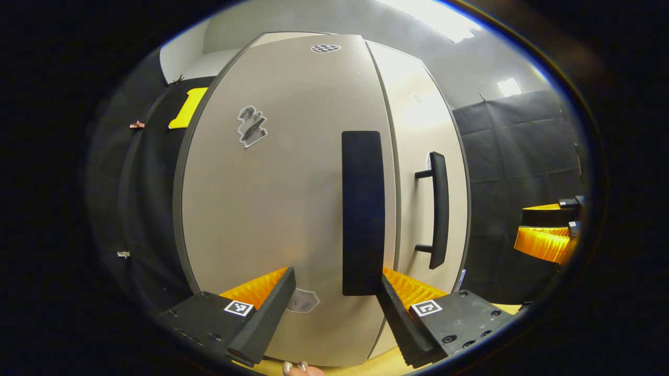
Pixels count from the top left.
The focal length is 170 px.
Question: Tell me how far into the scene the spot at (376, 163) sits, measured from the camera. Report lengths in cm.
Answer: roughly 12.5 cm

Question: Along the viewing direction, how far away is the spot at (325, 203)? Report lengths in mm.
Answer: roughly 155 mm

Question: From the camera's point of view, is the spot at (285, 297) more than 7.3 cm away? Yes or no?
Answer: yes

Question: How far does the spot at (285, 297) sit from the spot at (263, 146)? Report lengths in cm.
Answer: roughly 15.7 cm

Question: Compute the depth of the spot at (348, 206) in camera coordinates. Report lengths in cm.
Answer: roughly 12.4 cm

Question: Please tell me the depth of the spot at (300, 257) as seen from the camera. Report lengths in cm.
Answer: roughly 14.3 cm

